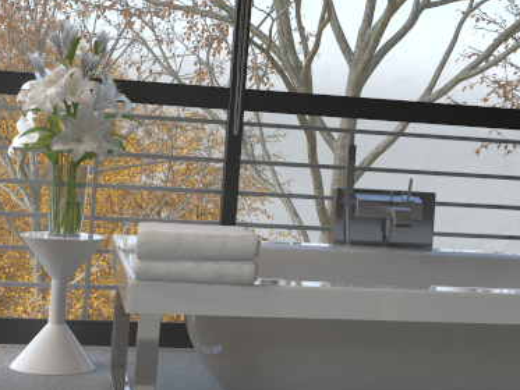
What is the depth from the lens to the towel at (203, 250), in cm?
333.2
